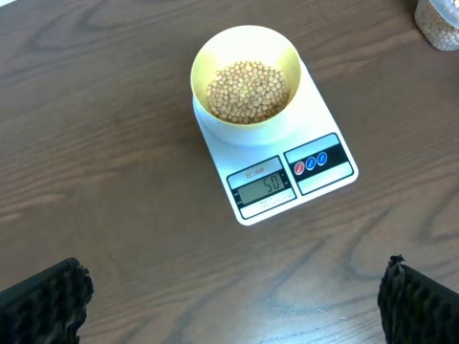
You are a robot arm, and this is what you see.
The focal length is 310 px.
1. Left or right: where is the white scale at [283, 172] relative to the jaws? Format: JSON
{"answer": "right"}
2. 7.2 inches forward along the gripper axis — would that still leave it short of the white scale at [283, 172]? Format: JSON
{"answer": true}
